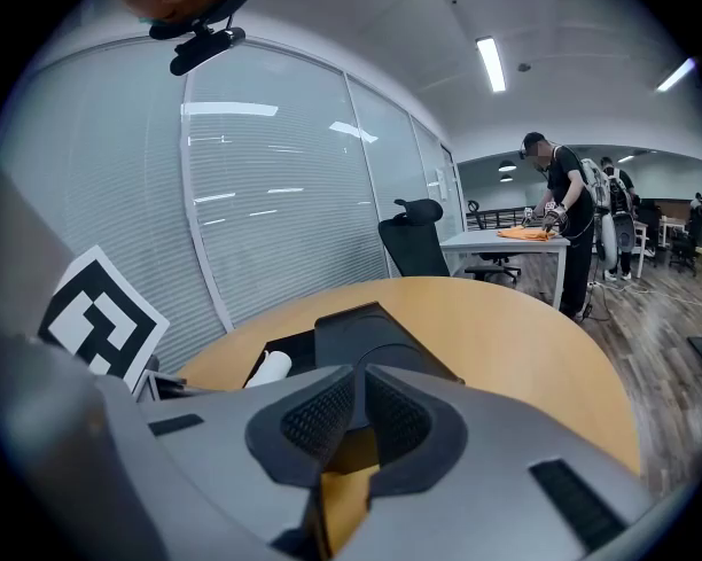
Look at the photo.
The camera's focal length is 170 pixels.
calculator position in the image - Not in frame.
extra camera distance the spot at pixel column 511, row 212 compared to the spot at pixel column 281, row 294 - 212.0 cm.
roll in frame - YES.
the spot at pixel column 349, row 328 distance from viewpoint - 27.7 cm.
